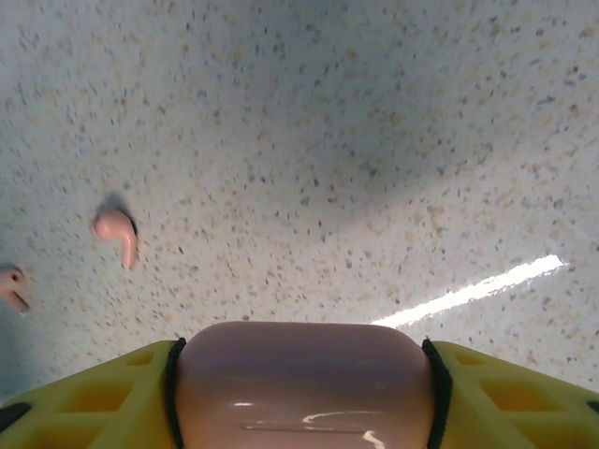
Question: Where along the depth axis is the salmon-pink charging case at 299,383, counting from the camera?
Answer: ~0.070 m

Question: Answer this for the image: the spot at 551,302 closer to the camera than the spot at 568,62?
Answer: no

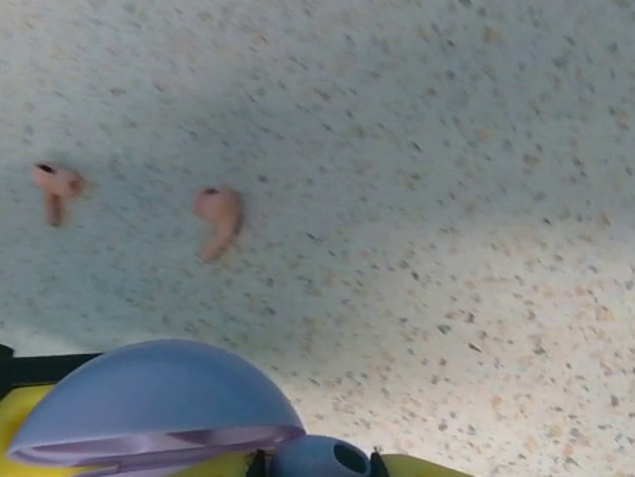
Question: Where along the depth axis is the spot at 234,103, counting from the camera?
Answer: ~0.237 m

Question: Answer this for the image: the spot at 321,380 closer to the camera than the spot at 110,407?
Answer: no

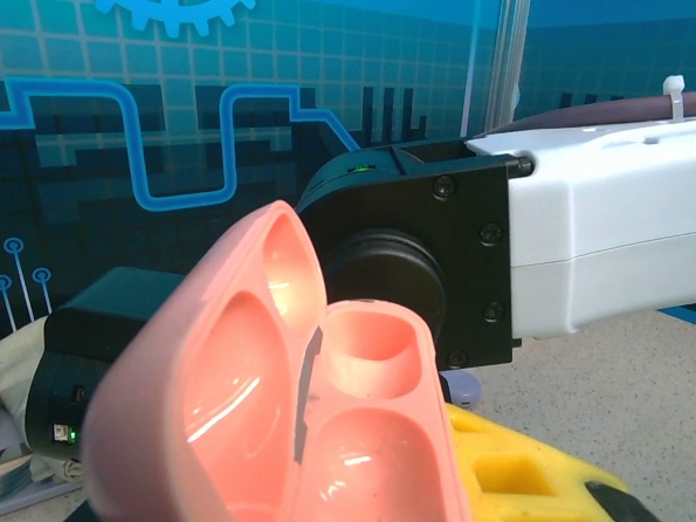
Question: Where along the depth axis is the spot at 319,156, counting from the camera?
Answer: ~0.700 m

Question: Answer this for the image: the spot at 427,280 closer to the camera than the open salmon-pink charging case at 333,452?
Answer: no

